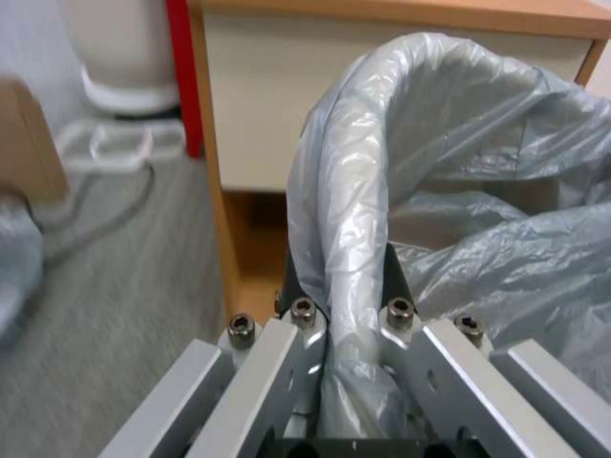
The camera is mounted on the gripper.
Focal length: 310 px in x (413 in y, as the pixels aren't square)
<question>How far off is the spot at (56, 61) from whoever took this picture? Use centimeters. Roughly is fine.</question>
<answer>It's about 123 centimeters away.</answer>
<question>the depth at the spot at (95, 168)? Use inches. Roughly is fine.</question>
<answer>Approximately 33 inches.</answer>
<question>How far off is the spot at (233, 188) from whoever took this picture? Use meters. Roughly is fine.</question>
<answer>Roughly 0.36 meters.</answer>
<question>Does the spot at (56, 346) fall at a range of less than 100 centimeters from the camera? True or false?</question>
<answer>True.</answer>
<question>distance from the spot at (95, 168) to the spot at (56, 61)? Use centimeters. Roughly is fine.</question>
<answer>roughly 70 centimeters</answer>
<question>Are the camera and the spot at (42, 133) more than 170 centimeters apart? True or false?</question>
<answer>False.</answer>
